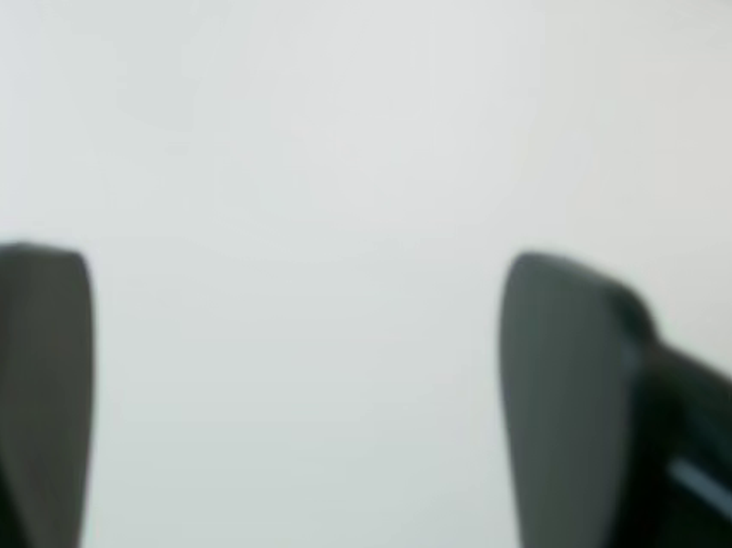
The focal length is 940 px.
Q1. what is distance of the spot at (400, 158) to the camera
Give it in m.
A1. 0.194 metres

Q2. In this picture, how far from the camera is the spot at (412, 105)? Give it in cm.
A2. 19.8 centimetres

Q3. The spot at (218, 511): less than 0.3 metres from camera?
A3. Yes

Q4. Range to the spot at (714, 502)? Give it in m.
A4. 0.076 metres

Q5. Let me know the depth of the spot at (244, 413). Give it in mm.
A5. 169 millimetres

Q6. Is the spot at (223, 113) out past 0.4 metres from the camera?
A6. No

